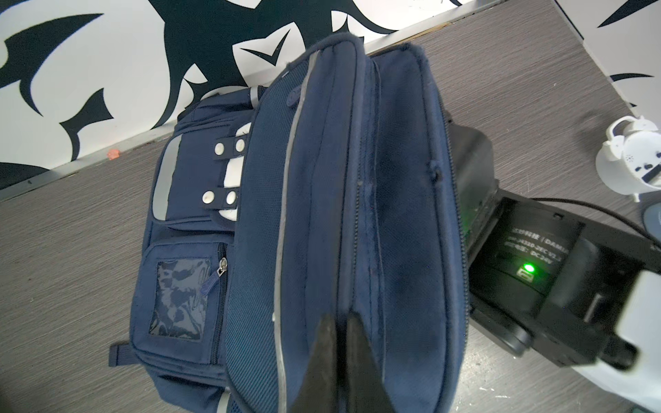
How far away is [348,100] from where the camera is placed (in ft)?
0.340

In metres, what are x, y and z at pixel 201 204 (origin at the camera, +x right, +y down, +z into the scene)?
(-0.175, 0.008, 0.296)

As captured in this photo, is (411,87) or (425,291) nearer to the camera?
(425,291)

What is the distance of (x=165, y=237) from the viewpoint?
12.50 inches

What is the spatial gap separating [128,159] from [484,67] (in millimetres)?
670

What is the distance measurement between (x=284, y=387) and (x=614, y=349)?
144 mm

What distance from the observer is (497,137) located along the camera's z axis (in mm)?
407

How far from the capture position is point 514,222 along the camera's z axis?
0.139 m

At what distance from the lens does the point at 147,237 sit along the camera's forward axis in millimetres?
339

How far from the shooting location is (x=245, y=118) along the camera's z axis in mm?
333

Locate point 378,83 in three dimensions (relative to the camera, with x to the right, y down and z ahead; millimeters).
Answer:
(21, -57, 122)

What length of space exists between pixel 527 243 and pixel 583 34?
60.8cm

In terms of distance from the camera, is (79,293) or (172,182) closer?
(172,182)

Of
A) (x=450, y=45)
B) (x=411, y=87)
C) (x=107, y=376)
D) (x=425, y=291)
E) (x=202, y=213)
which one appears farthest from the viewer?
(x=450, y=45)

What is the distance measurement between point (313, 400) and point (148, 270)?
349mm

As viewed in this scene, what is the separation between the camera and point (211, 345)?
27.5 centimetres

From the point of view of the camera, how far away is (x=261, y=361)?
131 millimetres

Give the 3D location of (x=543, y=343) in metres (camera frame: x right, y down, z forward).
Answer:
(0.102, 0.068, 0.115)

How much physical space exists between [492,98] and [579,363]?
0.437m

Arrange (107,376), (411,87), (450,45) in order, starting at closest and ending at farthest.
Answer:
1. (411,87)
2. (107,376)
3. (450,45)

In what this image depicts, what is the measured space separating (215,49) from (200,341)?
0.388 metres

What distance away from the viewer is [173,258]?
0.302 metres

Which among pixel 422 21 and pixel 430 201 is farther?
pixel 422 21
